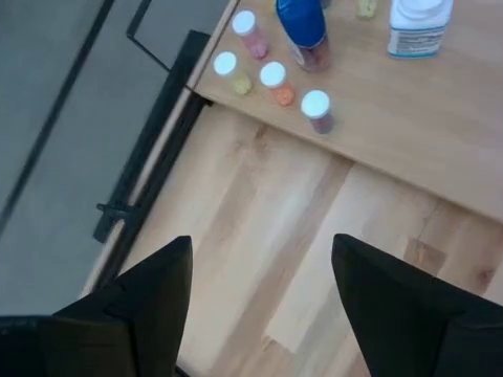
If a scanner bar swept this photo starting at its right side, which would it pass over sooner, the wide white bottle at x=419, y=16 or the pink bottle at x=244, y=26?
the wide white bottle
If a text caption were centered exactly between the wide white bottle at x=419, y=16 and the pink bottle at x=244, y=26, on which side of the caption would the pink bottle at x=244, y=26 be: left or right?
left
